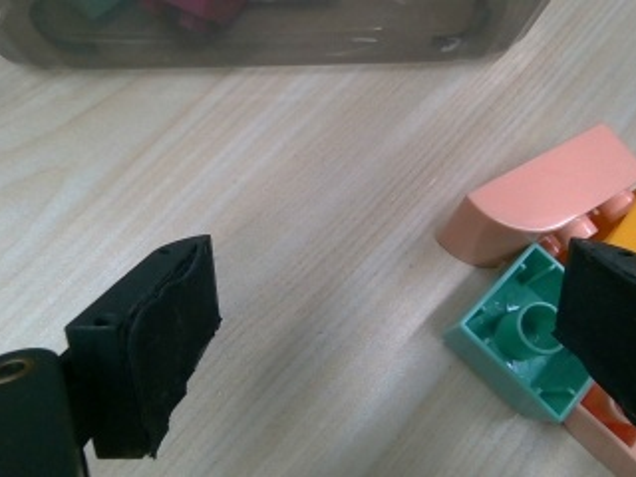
> Does a 1 centimetre opening suffice to grasp the pink rounded brick located at [549, 193] across its width? Answer in JSON.
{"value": false}
> Q: distance between the green brick located at [515, 342] and the pink rounded brick located at [549, 193]? [cm] Answer in JSON.
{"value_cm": 4}
